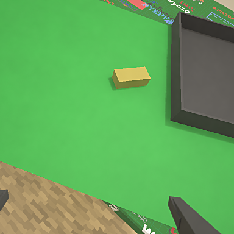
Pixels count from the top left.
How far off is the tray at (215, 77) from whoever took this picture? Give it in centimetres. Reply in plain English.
The tray at (215, 77) appears at a camera distance of 36 centimetres.

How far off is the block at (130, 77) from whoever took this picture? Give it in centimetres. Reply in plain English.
The block at (130, 77) appears at a camera distance of 29 centimetres.

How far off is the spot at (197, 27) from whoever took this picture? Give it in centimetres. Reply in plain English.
The spot at (197, 27) appears at a camera distance of 42 centimetres.

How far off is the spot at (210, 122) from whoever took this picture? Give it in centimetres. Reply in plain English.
The spot at (210, 122) appears at a camera distance of 28 centimetres.

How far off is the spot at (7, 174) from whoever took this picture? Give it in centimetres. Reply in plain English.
The spot at (7, 174) appears at a camera distance of 87 centimetres.

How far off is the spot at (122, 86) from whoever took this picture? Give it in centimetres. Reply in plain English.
The spot at (122, 86) appears at a camera distance of 30 centimetres.

